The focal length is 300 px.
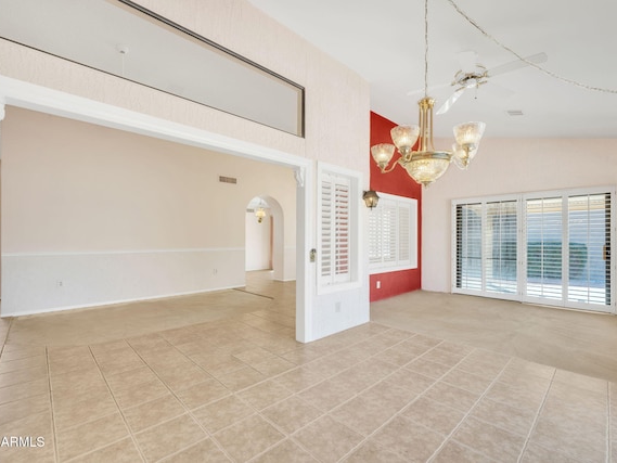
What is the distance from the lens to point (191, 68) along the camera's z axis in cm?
305

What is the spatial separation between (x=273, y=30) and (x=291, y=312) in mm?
4018

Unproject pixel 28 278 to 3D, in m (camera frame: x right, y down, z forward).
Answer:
(-4.59, 0.77, 4.94)

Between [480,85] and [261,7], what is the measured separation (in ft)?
7.82

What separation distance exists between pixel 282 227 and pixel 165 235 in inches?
129

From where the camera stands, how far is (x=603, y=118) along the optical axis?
160 inches

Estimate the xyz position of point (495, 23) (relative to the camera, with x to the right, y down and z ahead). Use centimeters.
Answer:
(159, -177, 249)

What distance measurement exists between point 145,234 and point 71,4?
174 inches

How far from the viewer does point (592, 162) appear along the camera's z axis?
5068mm

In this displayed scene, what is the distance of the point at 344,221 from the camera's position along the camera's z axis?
4.25 meters

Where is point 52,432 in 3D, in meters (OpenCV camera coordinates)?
(-1.70, 1.33, 1.99)

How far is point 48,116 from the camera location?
517cm

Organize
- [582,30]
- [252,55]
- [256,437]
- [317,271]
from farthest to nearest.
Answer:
[317,271] > [252,55] > [582,30] > [256,437]

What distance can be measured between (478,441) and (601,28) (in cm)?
320

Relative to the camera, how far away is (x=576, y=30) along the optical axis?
2367 millimetres

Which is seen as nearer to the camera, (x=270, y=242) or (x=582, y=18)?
(x=582, y=18)

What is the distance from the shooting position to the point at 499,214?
19.9 feet

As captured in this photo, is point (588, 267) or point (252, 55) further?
point (588, 267)

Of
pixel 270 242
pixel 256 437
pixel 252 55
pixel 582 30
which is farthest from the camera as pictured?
pixel 270 242

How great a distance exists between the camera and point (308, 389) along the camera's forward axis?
8.29 ft

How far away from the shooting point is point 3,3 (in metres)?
1.92

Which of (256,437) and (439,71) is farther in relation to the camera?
(439,71)

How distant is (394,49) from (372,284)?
13.2 ft
